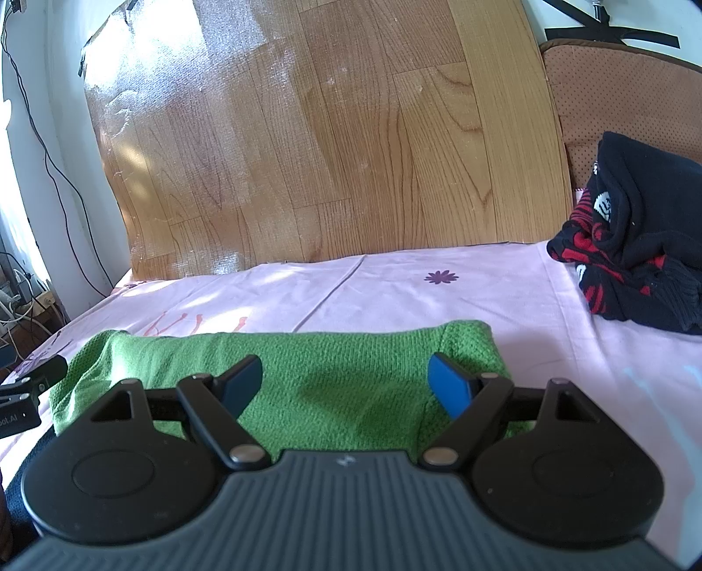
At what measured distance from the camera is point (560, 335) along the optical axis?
18.8 centimetres

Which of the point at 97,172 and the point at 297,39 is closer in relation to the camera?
the point at 297,39

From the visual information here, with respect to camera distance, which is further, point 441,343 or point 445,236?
point 445,236

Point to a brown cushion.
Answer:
[614, 88]

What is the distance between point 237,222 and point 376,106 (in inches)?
10.83

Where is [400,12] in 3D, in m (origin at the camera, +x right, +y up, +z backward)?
(0.069, 0.312, -0.276)

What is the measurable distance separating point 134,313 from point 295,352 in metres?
0.398

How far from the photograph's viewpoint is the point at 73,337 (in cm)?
41.1

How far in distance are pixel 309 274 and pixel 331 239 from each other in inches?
2.59

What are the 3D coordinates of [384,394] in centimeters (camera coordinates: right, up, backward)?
(2.0, -5.1, -14.2)

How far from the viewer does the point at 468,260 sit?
338 mm

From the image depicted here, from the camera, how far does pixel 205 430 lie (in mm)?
63

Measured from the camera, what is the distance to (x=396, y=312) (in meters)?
0.277

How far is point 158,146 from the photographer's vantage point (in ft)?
1.529

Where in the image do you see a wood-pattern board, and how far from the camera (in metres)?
(330,144), 0.385 metres

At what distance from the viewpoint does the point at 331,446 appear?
0.127m

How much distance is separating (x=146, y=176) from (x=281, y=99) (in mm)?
313

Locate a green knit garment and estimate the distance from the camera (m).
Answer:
(333, 382), 0.156 m

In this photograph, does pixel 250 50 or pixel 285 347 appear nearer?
pixel 285 347

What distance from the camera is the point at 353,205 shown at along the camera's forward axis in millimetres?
415

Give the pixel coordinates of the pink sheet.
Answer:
(395, 286)
